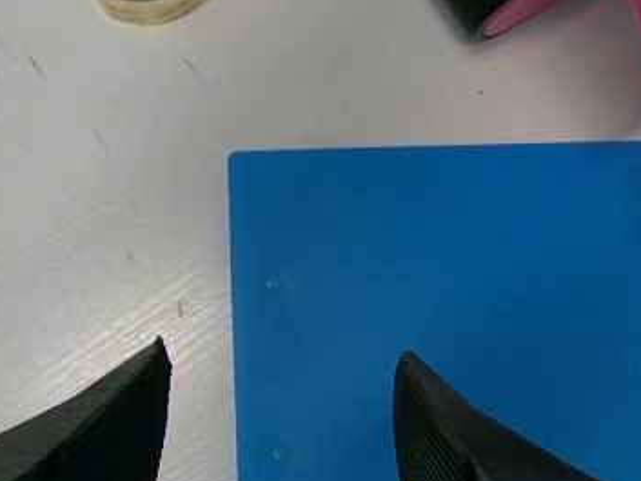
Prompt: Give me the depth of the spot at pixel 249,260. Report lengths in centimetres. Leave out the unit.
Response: 37.5

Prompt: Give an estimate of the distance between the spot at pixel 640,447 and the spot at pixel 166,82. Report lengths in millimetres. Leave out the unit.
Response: 319

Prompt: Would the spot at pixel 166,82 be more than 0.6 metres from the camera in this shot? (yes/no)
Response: no

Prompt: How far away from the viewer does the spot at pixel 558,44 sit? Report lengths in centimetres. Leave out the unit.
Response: 41.5

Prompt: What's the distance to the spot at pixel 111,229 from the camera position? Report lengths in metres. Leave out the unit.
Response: 0.380

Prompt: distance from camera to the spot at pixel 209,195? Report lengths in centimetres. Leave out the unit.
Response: 38.7

